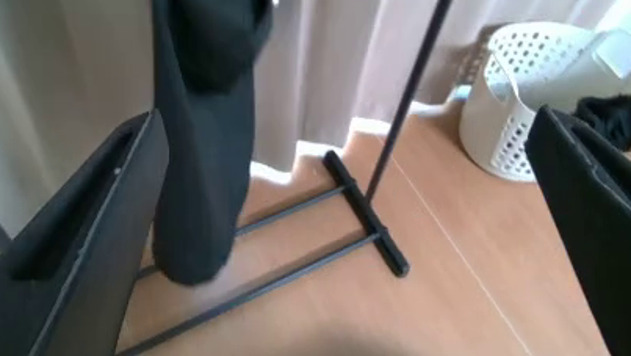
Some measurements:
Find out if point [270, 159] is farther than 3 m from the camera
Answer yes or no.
no
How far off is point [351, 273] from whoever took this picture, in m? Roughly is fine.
1.32 m
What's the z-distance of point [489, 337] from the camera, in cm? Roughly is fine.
127 cm
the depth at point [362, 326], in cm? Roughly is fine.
125 cm
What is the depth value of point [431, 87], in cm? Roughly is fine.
154 cm
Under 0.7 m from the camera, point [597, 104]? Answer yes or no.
no
